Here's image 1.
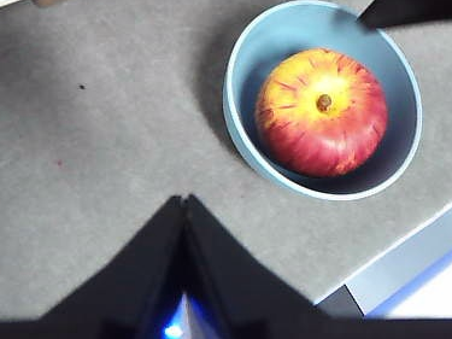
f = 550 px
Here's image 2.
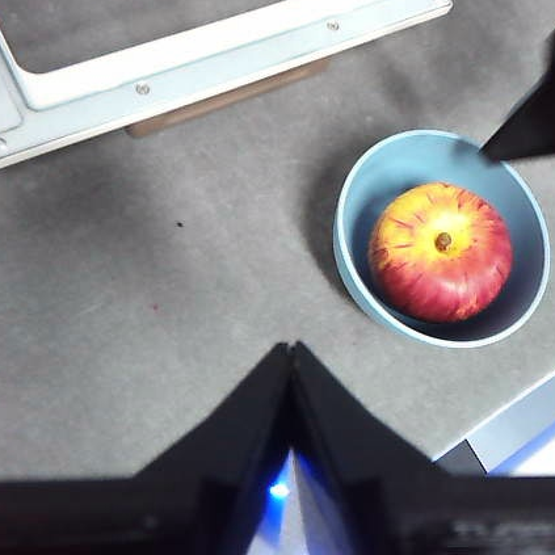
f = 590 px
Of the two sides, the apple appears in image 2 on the right.
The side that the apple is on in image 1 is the right.
